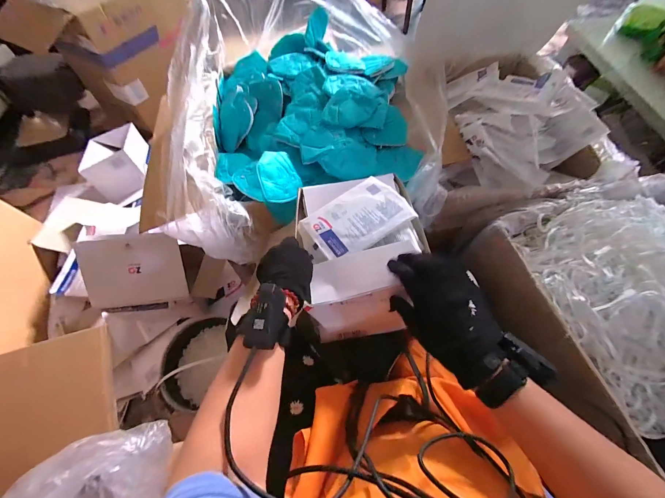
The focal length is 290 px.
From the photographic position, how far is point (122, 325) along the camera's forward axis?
0.92 metres

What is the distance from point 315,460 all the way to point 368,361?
0.838 feet

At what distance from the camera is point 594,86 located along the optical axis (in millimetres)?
1141

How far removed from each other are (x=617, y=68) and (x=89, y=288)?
6.226ft

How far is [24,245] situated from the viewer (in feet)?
3.05

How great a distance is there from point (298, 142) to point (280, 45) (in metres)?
0.39

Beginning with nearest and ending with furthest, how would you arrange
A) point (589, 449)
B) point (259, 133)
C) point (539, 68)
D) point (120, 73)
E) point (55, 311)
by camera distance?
1. point (589, 449)
2. point (259, 133)
3. point (539, 68)
4. point (55, 311)
5. point (120, 73)

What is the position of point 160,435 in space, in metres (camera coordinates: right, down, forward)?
(-0.233, 0.254, 0.392)

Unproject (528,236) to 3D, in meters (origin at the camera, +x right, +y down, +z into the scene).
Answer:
(0.428, -0.027, 0.627)

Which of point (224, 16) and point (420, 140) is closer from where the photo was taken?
point (420, 140)

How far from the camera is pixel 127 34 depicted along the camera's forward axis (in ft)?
4.00

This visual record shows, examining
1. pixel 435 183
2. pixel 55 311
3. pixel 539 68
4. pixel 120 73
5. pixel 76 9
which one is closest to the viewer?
pixel 435 183

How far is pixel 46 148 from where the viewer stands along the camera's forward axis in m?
1.40

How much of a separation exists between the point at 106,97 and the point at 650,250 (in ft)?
6.82

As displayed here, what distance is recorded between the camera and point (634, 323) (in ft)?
1.50

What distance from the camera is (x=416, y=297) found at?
388mm

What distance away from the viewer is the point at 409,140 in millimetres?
683

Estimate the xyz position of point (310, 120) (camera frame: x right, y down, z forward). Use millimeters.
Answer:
(-51, -303, 677)

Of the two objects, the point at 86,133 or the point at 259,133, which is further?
the point at 86,133

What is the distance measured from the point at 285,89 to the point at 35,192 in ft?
4.61

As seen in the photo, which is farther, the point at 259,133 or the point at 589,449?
the point at 259,133

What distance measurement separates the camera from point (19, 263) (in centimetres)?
90.8

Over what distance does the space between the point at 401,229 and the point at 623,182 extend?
21.32 inches
